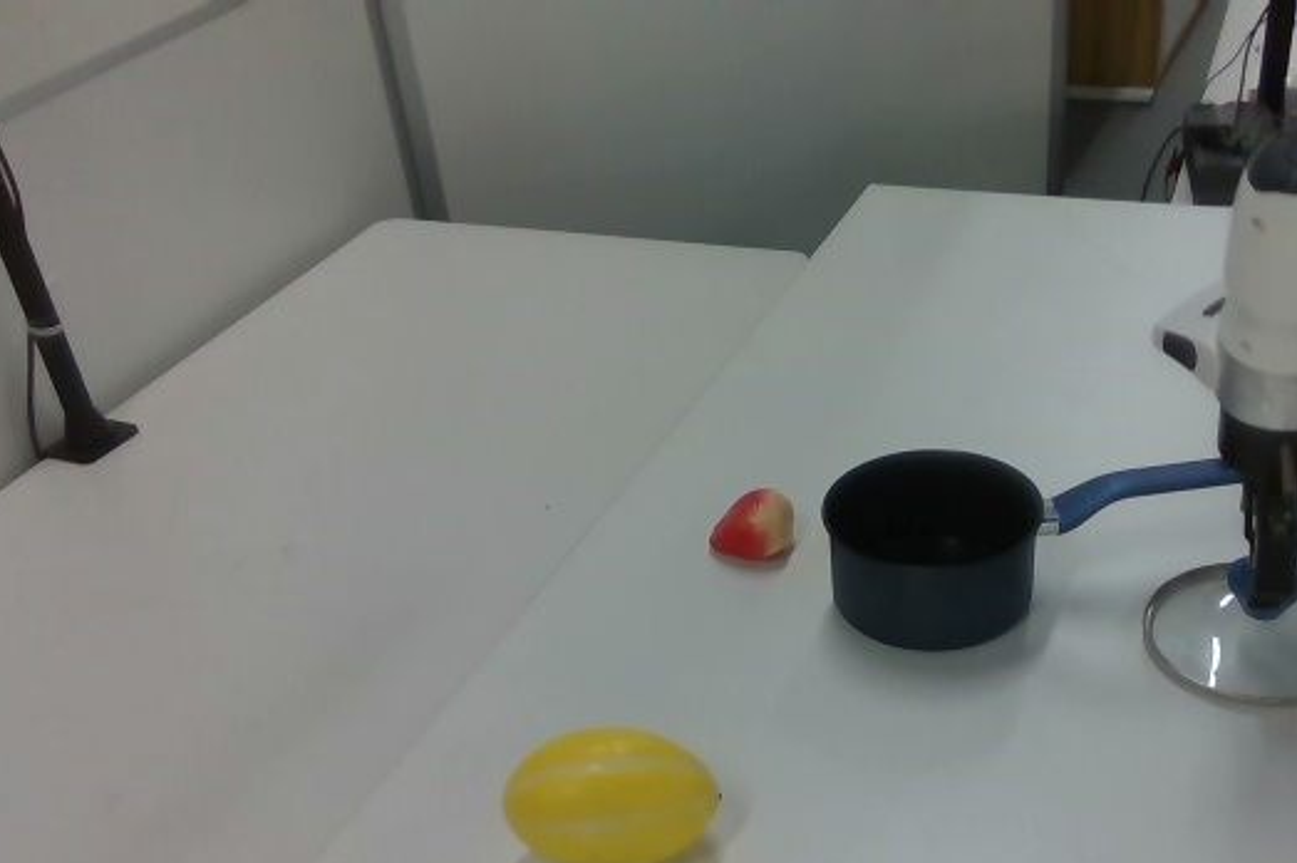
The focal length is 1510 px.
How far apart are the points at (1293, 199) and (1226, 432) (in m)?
0.20
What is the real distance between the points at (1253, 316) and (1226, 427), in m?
0.11
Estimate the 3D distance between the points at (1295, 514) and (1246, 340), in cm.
16.1
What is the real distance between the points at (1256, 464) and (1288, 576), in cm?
8.0
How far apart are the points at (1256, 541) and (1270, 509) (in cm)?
3.4
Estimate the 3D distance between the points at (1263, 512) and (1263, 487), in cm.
2.0
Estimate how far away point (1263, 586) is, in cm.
100.8
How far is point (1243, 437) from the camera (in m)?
0.97
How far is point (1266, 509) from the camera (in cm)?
99.8
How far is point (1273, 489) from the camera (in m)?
0.99
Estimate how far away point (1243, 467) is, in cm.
98.6
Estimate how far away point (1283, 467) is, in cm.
97.0
